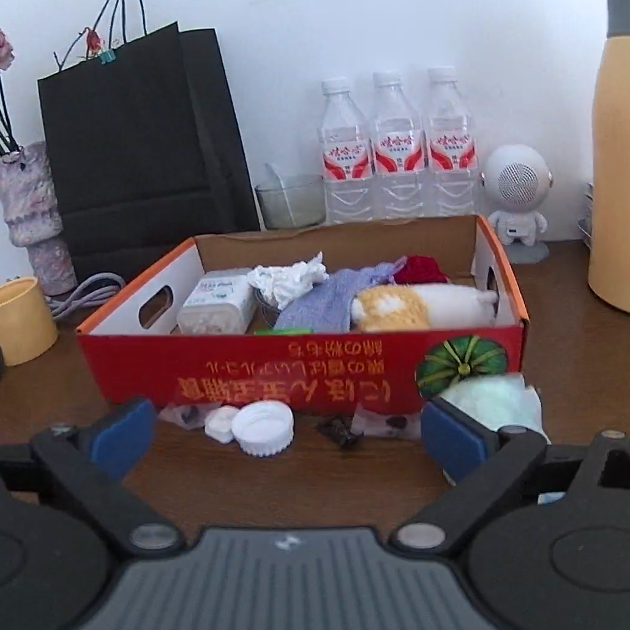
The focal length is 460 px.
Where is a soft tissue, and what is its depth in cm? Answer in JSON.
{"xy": [279, 286], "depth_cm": 41.7}
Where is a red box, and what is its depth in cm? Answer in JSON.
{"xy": [133, 346], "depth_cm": 32.3}
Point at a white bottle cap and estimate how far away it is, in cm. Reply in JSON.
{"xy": [265, 424], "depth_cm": 29.3}
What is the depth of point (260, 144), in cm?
59.0
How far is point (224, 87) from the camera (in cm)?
54.6
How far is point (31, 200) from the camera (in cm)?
59.4
